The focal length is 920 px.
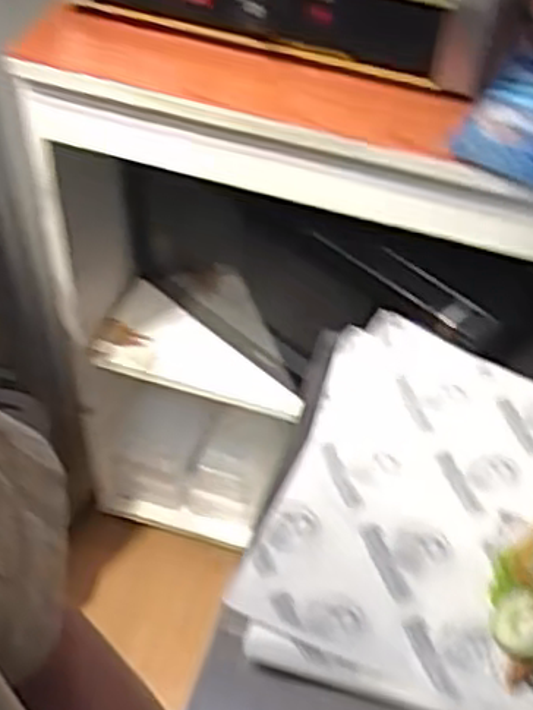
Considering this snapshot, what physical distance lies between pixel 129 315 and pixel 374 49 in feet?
1.823

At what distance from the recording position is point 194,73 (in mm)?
982

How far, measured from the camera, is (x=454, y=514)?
0.672 m

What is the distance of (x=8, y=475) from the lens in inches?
14.09

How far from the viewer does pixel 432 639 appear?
23.64 inches

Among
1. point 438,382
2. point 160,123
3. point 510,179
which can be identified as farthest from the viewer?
point 160,123

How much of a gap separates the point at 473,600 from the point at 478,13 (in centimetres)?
55.1

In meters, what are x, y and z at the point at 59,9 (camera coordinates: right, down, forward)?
(-0.208, -0.345, 0.990)

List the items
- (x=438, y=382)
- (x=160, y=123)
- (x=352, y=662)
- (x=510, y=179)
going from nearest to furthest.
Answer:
1. (x=352, y=662)
2. (x=438, y=382)
3. (x=510, y=179)
4. (x=160, y=123)

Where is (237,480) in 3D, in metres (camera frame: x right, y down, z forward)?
(-0.045, 0.204, 1.466)

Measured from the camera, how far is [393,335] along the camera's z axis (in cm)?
77.1

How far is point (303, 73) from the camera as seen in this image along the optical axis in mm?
947

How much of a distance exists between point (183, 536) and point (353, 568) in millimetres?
1004

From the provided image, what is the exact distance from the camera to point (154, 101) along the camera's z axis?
0.929 metres

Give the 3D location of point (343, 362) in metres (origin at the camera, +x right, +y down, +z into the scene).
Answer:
(0.065, 0.008, 0.770)

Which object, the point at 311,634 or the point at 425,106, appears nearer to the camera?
the point at 311,634

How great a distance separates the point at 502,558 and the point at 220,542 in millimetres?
950

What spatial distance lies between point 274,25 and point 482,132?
0.223m

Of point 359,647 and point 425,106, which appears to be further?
point 425,106

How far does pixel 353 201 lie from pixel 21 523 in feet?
2.149

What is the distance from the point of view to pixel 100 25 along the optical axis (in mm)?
990

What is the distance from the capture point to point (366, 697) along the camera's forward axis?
57.5 cm

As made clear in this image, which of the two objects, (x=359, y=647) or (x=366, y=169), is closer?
(x=359, y=647)
